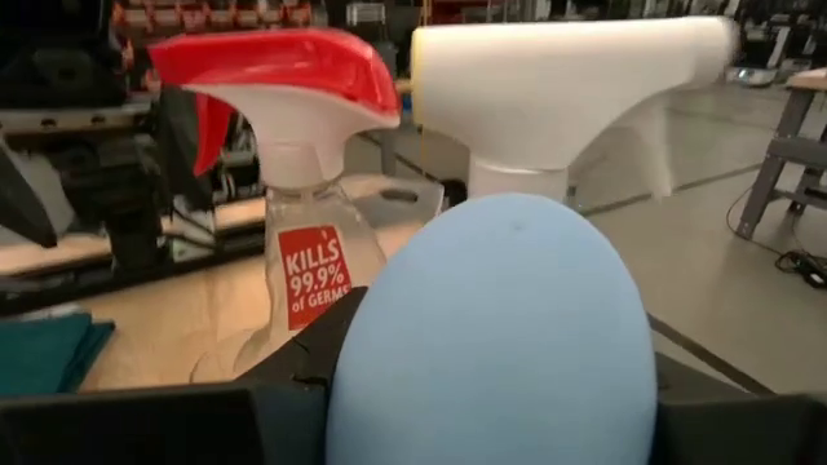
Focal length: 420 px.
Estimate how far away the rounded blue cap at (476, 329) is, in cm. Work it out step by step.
True span ≈ 5.3 cm
Edge pixels: (349, 329), (650, 329)
Span in the image = 650 − 349 = 301 px
Distance from the camera = focal length × true span ÷ span in the image = 420 × 5.3 ÷ 301 = 7.4 cm
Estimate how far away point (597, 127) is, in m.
0.12
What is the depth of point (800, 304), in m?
1.68
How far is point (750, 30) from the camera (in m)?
5.06
